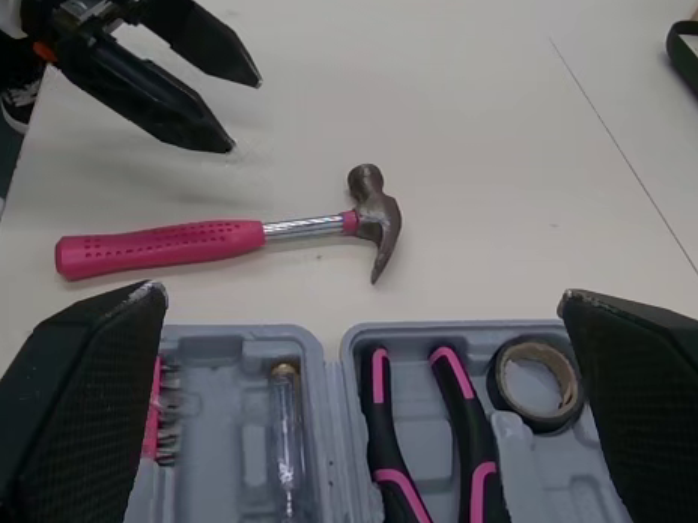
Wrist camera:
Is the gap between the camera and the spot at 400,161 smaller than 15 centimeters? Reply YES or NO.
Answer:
NO.
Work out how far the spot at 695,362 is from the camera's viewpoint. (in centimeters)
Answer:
7.1 centimeters.
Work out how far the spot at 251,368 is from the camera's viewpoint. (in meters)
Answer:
0.251 meters.
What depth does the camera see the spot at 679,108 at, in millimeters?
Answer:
457 millimeters.
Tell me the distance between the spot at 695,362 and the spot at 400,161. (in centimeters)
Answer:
30.4 centimeters.
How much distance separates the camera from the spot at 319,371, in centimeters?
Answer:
24.9 centimeters.
